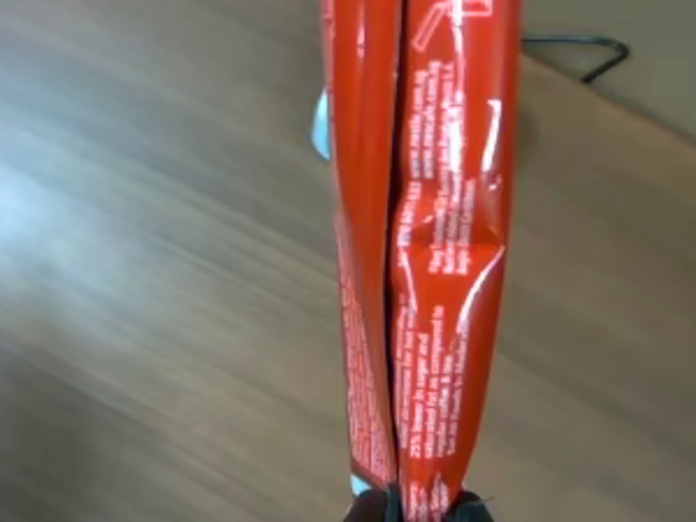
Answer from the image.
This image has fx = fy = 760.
Estimate the camera's range to pixel (x=506, y=356). [cm] Digits only.
Answer: 51.0
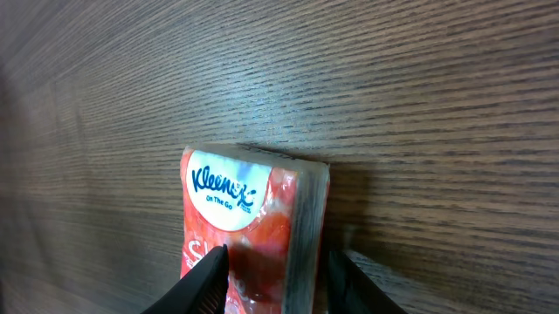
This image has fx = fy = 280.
Estimate the camera's range to pixel (x=396, y=34). [cm] Digits only.
Answer: 9.0
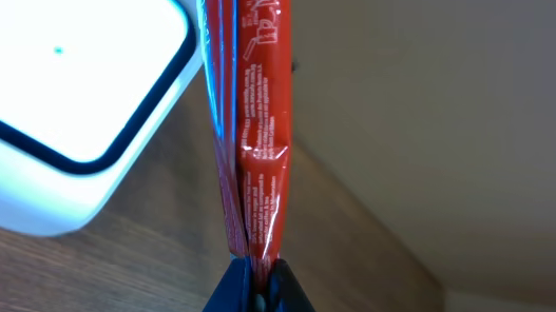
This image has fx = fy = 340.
Estimate the camera's range to pixel (x=456, y=161). [cm] Digits only.
Answer: 31.3
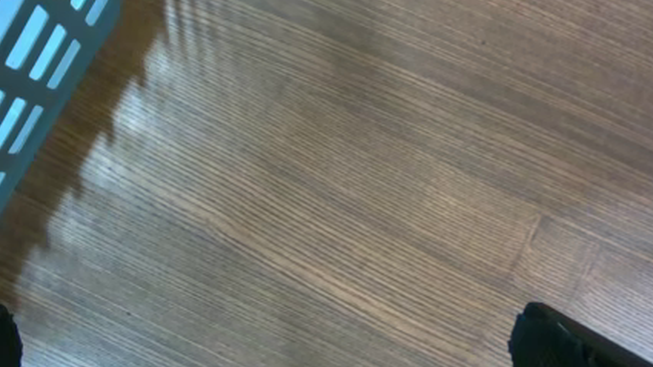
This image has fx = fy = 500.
Estimate the camera's range to pixel (x=2, y=66). [cm] Digits only.
Answer: 17.2
